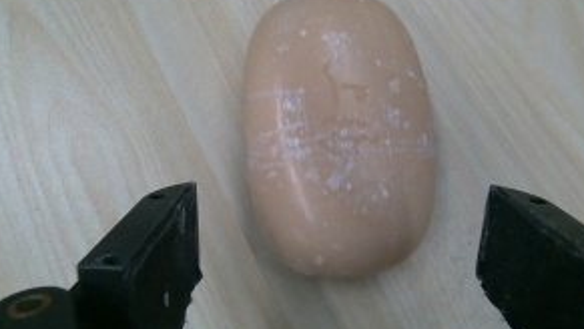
distance from camera to pixel <219, 233>?
(A) 143 millimeters
(B) 257 millimeters
Answer:
(A) 143 millimeters
Next: the oval peach soap bar at <338, 129> or pixel <548, 259>, which is closer to the camera?
(A) pixel <548, 259>
(B) the oval peach soap bar at <338, 129>
Answer:
(A) pixel <548, 259>
distance from camera to pixel <320, 271>?
(A) 389 millimeters
(B) 221 millimeters
(C) 71 millimeters
(D) 125 millimeters
Answer:
(D) 125 millimeters
From where this photo was taken, how far away is pixel <21, 5>?
(A) 56 millimeters
(B) 79 millimeters
(C) 156 millimeters
(D) 111 millimeters
Answer:
(C) 156 millimeters
how far away is pixel <19, 309> from the camera in this shot
(A) 61 millimeters
(B) 105 millimeters
Answer:
(A) 61 millimeters
